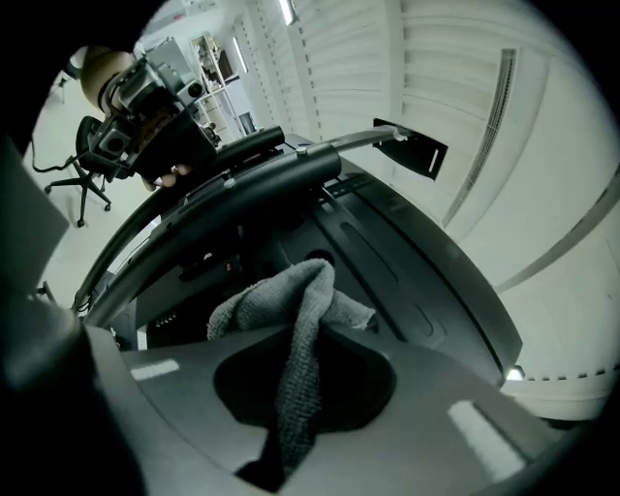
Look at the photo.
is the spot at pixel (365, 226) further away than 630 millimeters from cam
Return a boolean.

False

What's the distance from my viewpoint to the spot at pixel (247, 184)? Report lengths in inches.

5.6

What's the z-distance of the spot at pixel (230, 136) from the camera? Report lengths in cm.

377.0

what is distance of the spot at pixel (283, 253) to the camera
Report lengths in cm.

14.5

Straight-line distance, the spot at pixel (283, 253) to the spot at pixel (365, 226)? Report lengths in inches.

6.9

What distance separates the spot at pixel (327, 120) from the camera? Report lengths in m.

2.005

